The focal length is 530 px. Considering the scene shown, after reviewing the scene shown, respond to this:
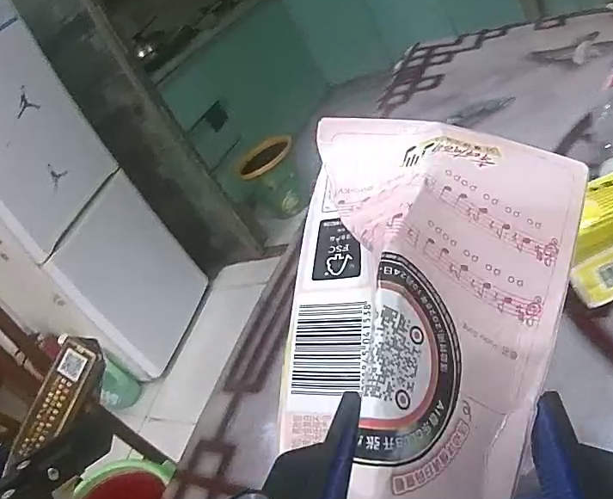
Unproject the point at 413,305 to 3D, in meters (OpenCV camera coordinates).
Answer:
(0.022, 0.012, 0.107)

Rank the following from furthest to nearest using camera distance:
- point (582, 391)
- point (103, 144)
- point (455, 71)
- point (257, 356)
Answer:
point (103, 144) > point (455, 71) > point (257, 356) > point (582, 391)

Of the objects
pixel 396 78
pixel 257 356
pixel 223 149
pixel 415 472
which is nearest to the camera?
pixel 415 472

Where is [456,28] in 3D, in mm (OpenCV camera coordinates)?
(722, -1158, 2502)

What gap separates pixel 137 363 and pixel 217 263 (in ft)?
1.852

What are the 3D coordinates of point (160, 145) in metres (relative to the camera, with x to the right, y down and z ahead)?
(-0.545, -0.371, 1.861)

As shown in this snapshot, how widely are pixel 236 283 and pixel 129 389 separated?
577mm

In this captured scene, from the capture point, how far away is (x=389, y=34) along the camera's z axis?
2.680m

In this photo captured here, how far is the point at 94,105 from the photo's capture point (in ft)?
5.787

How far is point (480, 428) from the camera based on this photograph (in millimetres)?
104

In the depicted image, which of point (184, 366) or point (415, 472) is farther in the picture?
point (184, 366)

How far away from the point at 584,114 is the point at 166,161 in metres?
1.690

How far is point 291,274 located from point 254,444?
167 millimetres

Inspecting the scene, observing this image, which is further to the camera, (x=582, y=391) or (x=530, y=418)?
(x=582, y=391)

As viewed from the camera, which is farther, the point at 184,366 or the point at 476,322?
the point at 184,366

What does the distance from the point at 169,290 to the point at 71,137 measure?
2.188 feet

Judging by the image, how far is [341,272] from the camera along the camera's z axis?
11.9cm

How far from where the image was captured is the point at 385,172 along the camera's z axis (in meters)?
0.123

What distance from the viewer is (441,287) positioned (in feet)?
0.358

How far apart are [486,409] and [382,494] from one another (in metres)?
0.030

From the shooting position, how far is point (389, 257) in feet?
0.362

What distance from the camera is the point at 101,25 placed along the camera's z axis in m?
1.550

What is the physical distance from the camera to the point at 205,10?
8.657 ft
